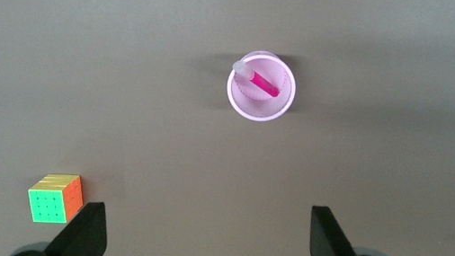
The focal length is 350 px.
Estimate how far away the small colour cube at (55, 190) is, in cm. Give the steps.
Physical size ~ 8.2 cm
Opposite edges: (55, 174), (55, 222)
Size in pixels = 222 - 174 = 48 px
Depth = focal length * physical size / size in pixels = 350 * 8.2 / 48 = 59.8 cm
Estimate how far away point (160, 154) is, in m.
0.601
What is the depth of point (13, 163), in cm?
62.7
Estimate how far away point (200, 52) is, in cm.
55.6
